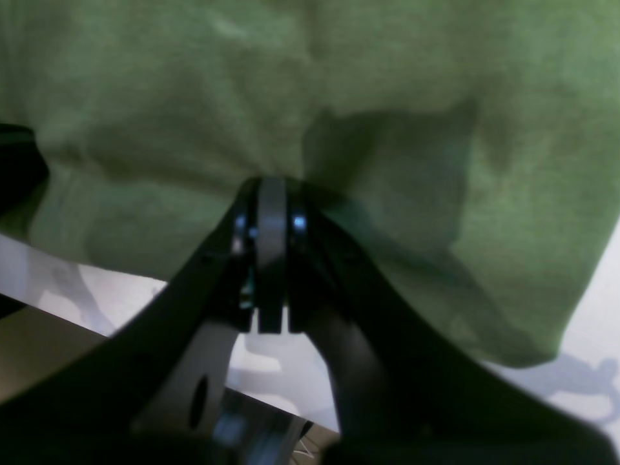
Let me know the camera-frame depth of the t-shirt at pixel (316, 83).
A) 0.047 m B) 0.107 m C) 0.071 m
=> B
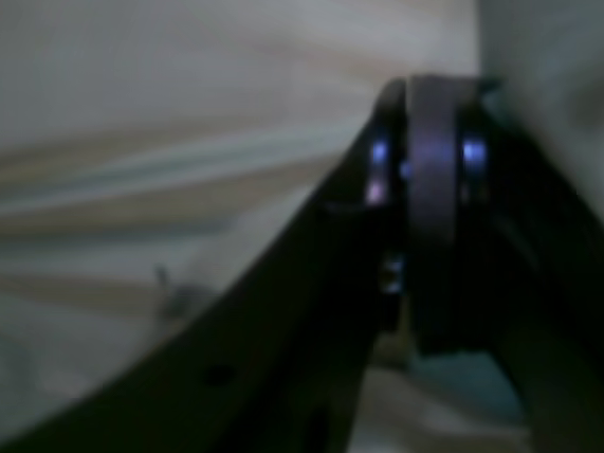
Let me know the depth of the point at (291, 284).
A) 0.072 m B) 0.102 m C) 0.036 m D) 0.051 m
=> A
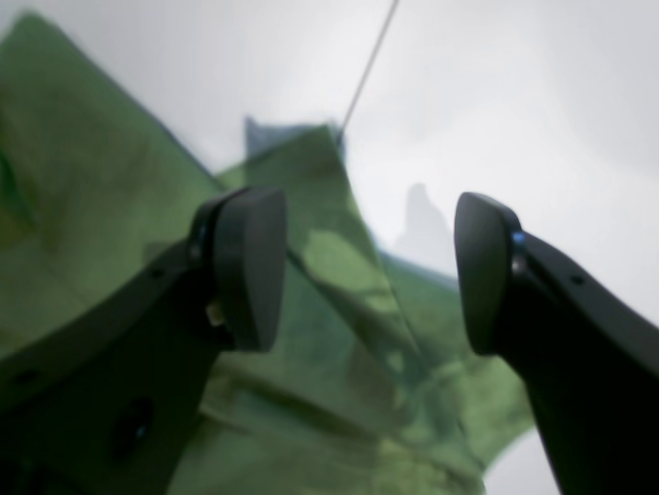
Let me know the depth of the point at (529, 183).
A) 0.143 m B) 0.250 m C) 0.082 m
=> A
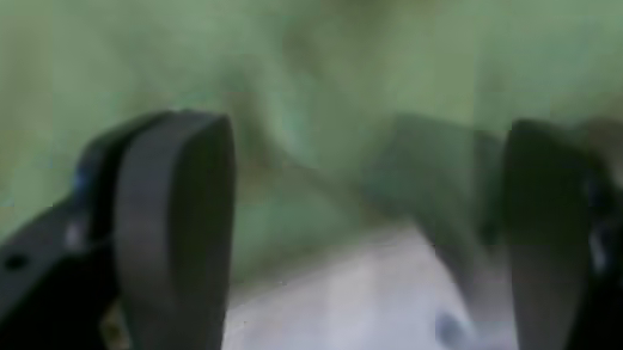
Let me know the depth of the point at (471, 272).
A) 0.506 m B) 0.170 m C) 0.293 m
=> B
